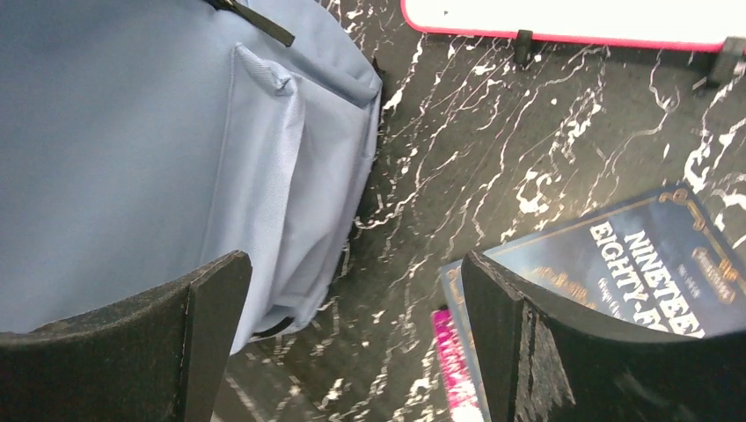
the Nineteen Eighty-Four paperback at x=616, y=255 lateral position vs fingertips	0.20m right
the pink-spined book at x=452, y=360 L-R distance from jaws	0.08m right
